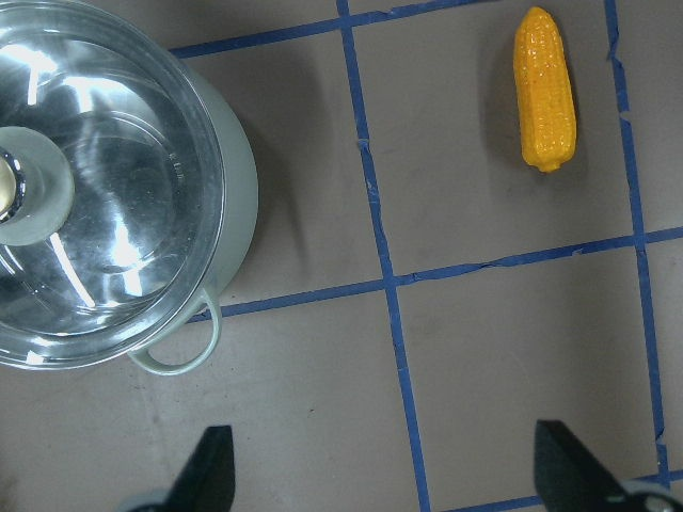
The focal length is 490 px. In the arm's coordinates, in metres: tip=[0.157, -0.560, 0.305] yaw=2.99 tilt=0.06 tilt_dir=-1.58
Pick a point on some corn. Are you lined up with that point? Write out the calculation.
Corn: at (543, 91)
Spot straight below the gripper: (361, 307)
Offset right in the image ≈ 0.152 m
Offset up in the image ≈ 0.183 m
Image right, in the arm's axes = (cos(yaw), sin(yaw)) = (cos(2.99), sin(2.99)) = (-0.989, 0.151)
Image up, in the arm's axes = (-sin(yaw), cos(yaw)) = (-0.151, -0.989)
Move = offset right × image right + offset up × image up = 0.152 × (-0.989, 0.151) + 0.183 × (-0.151, -0.989) = (-0.178, -0.158) m
Goal = tip + move = (0.157, -0.560) + (-0.178, -0.158) = (-0.021, -0.718) m
Distance to move = √((-0.178)² + (-0.158)²) = 0.238 m
Lined up (within 0.02 m)? 0.238 ≥ 0.02, so no
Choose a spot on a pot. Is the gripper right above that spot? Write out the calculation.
Pot: at (106, 182)
Spot straight below the gripper: (361, 307)
Offset right in the image ≈ -0.212 m
Offset up in the image ≈ 0.114 m
Image right, in the arm's axes = (cos(yaw), sin(yaw)) = (cos(2.99), sin(2.99)) = (-0.989, 0.151)
Image up, in the arm's axes = (-sin(yaw), cos(yaw)) = (-0.151, -0.989)
Move = offset right × image right + offset up × image up = -0.212 × (-0.989, 0.151) + 0.114 × (-0.151, -0.989) = (0.192, -0.145) m
Goal = tip + move = (0.157, -0.560) + (0.192, -0.145) = (0.349, -0.705) m
Distance to move = √(0.192² + (-0.145)²) = 0.241 m
Lined up (within 0.02 m)? 0.241 ≥ 0.02, so no
